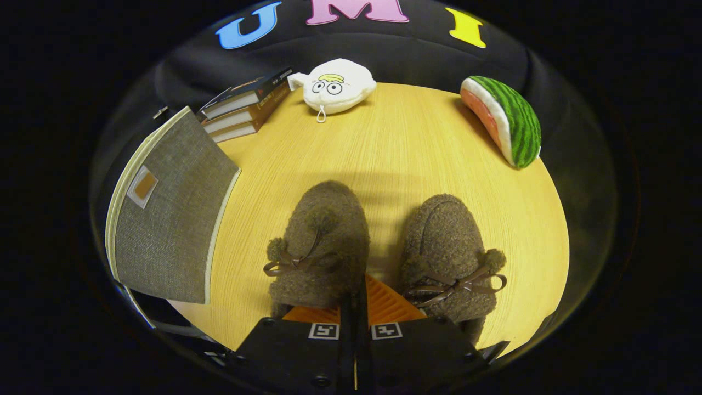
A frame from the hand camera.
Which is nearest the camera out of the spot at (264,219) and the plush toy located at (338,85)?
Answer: spot at (264,219)
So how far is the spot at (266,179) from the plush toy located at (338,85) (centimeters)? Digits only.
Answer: 24.2
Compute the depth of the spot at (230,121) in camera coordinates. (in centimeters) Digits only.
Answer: 28.4
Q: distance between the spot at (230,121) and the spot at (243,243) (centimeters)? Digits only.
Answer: 31.1
